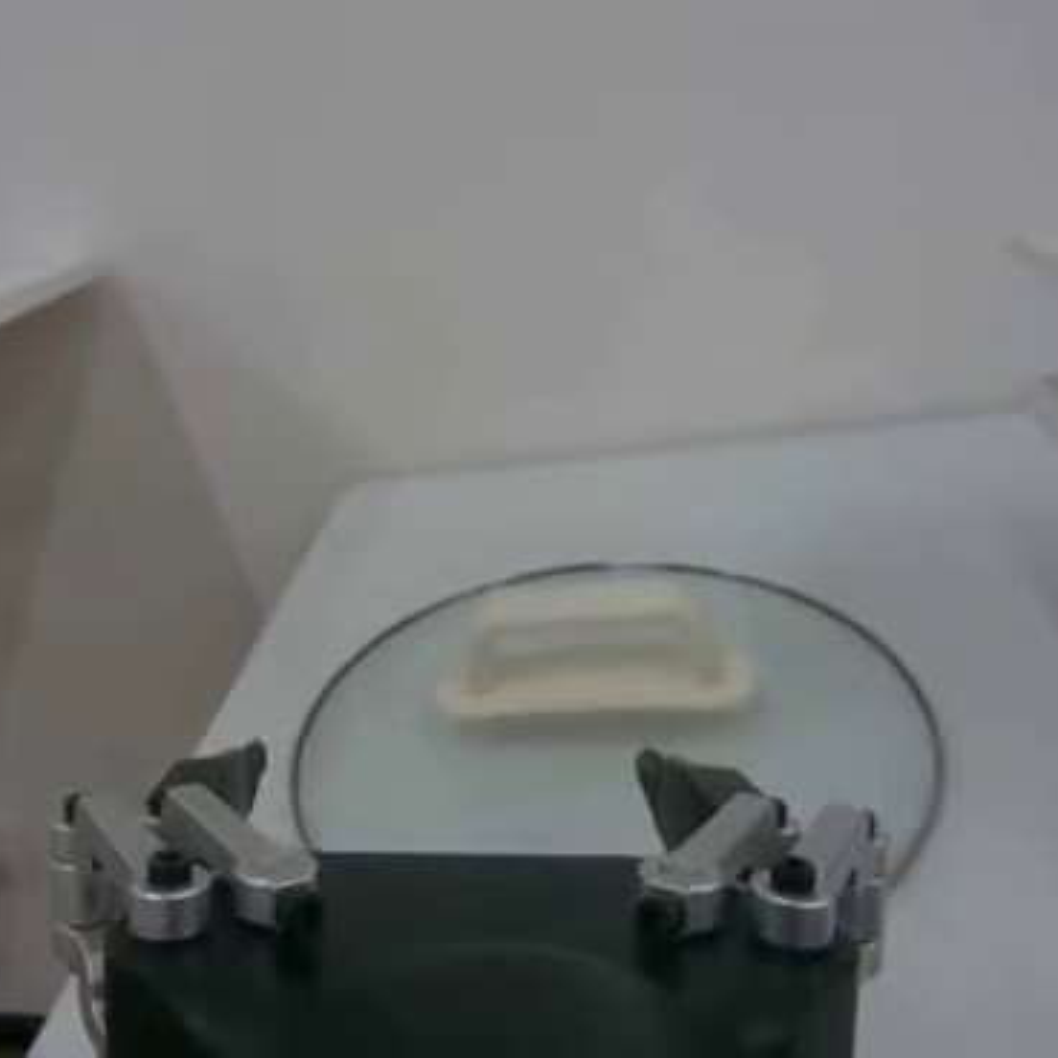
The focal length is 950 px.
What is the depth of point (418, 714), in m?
0.470
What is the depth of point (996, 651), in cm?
43.2
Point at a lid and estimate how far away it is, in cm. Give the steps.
Location: (418, 780)
Opposite edges: (319, 701), (934, 723)
Size in pixels = √((934 − 319)² + (723 − 701)²) = 615 px
True size ≈ 28.6 cm
Distance from the camera = focal length × true size / size in pixels = 950 × 28.6 / 615 = 44.2 cm
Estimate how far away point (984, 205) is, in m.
0.601
